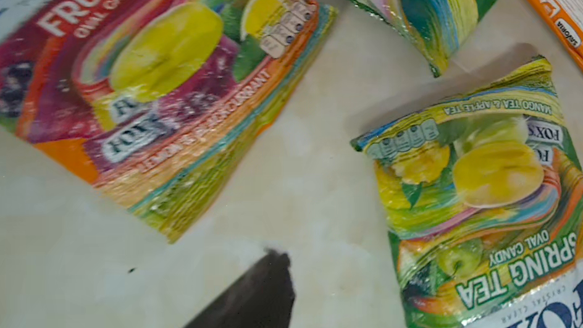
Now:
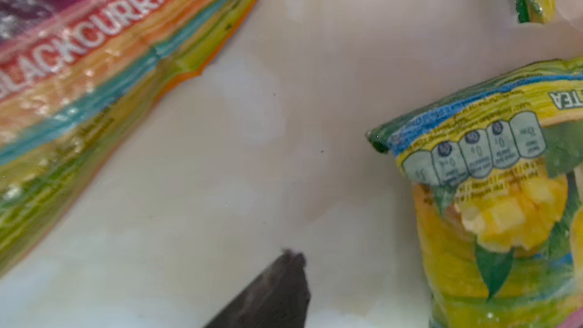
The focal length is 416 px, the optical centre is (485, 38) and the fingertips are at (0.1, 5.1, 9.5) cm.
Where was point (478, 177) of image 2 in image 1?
[403, 151]
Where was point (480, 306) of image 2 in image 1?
[407, 212]
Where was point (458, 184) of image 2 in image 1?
[393, 156]
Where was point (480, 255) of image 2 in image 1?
[405, 187]
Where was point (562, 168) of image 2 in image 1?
[446, 142]
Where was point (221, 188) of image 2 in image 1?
[284, 178]
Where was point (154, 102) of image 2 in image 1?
[253, 138]
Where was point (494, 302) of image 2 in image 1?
[414, 210]
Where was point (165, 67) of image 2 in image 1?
[257, 120]
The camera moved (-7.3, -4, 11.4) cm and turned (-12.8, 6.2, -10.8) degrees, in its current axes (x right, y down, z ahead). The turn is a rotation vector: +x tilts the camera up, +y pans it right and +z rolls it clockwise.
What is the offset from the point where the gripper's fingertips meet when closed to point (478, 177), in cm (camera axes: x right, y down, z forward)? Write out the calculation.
Same point in image 1: (403, 151)
Lens distortion: small
With the camera's turn undone = (403, 151) rotated by (12.8, -6.2, 10.8) degrees = (347, 36)
Disparity in y = 36 - 177 = -141 px
Pixels from centre = 36 - 38 = -2 px
Depth = (focal length * move down - pixels from centre * move ahead) / disparity = (416 * (-4) - (-2) * 11.4) / (-141) = (-1664 - (-22.8)) / (-141) = -1641.2 / (-141) = 11.6 cm
Right of the camera ≈ -0.2 cm
Down from the camera ≈ 3.6 cm
From the fingertips = (right, down, depth) - fingertips = (-0.2, 3.6, 11.6) - (0.1, 5.1, 9.5) = (-0.3, -1.5, 2.1) cm
Between the fingers? no
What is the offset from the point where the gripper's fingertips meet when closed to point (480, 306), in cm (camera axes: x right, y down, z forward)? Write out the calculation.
Same point in image 1: (407, 212)
Lens distortion: small
With the camera's turn undone = (407, 212) rotated by (12.8, -6.2, 10.8) degrees = (344, 94)
Disparity in y = 94 - 306 = -212 px
Pixels from centre = 94 - 38 = 56 px
Depth = (focal length * move down - pixels from centre * move ahead) / disparity = (416 * (-4) - 56 * 11.4) / (-212) = (-1664 - 638.4) / (-212) = -2302.4 / (-212) = 10.9 cm
Right of the camera ≈ -0.1 cm
Down from the camera ≈ 6.6 cm
From the fingertips = (right, down, depth) - fingertips = (-0.1, 6.6, 10.9) - (0.1, 5.1, 9.5) = (-0.2, 1.5, 1.4) cm
Between the fingers? no
